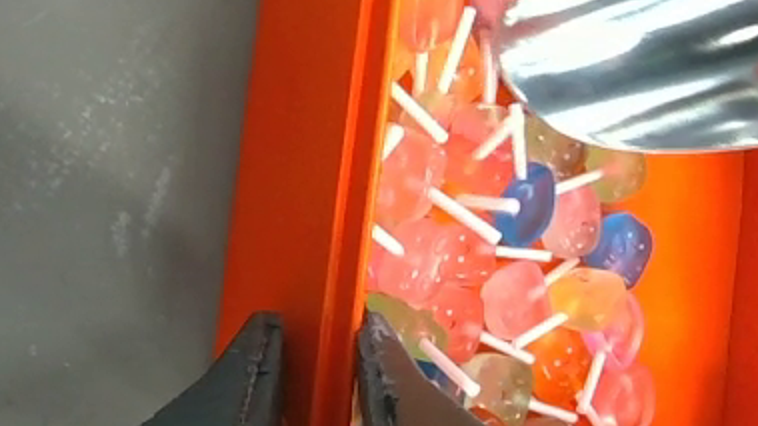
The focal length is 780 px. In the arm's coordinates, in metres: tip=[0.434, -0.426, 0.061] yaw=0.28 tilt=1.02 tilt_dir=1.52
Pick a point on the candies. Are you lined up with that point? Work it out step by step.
Candies: pixel (485, 233)
Where the gripper would land if it went straight down: (249, 324)
Error right in the picture ≈ 0.060 m
Error up in the picture ≈ 0.021 m
Picture right, in the arm's axes = (cos(yaw), sin(yaw)) = (cos(0.28), sin(0.28)) = (0.961, 0.276)
Picture up, in the arm's axes = (-sin(yaw), cos(yaw)) = (-0.276, 0.961)
Move = error right × picture right + error up × picture up = 0.060 × (0.961, 0.276) + 0.021 × (-0.276, 0.961) = (0.052, 0.037) m
New position = tip + move = (0.434, -0.426) + (0.052, 0.037) = (0.486, -0.389) m
Length of the move = √(0.052² + 0.037²) = 0.064 m
Lined up (within 0.02 m)? 0.064 ≥ 0.02, so no
